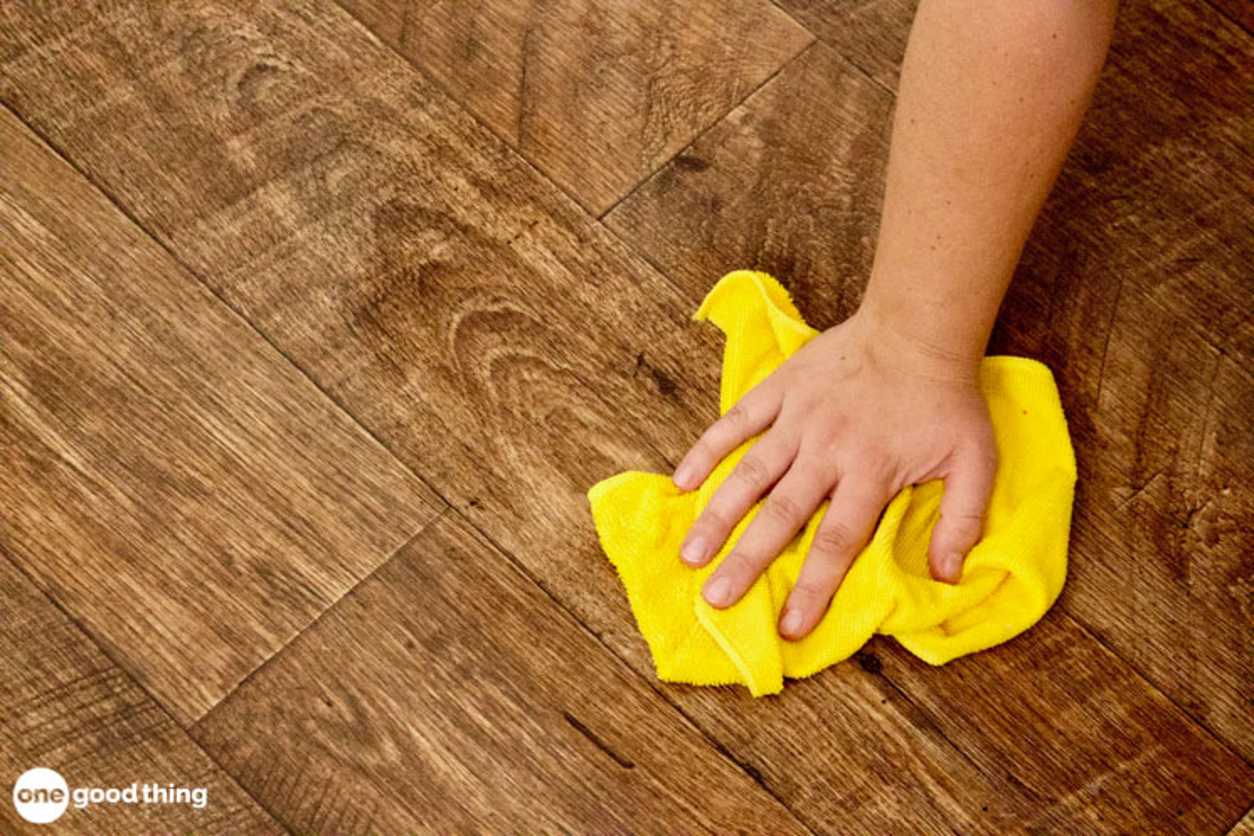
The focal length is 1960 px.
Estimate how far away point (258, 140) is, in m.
1.226
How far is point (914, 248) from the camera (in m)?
1.087
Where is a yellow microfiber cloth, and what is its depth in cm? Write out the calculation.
Location: (887, 557)
Opposite edges: (611, 557), (1069, 507)
Apparent size = sqrt((1069 - 611)^2 + (557 - 507)^2) = 461 px
Actual size ≈ 26.0 cm
Distance = focal length * actual size / apparent size = 1960 * 26.0 / 461 = 110.5 cm
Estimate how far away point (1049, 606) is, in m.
1.116
